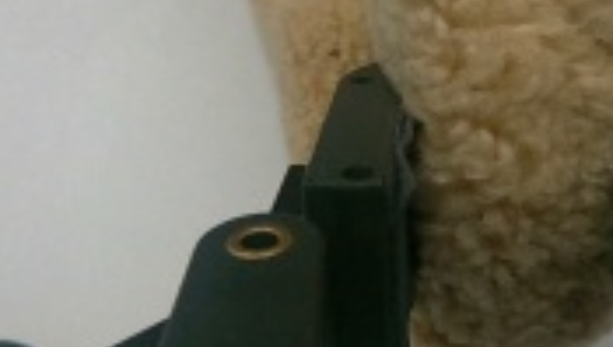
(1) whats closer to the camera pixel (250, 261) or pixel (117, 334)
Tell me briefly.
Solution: Pixel (250, 261).
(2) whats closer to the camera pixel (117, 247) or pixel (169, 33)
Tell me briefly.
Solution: Pixel (117, 247).
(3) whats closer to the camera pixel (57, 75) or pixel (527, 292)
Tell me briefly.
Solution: Pixel (527, 292).
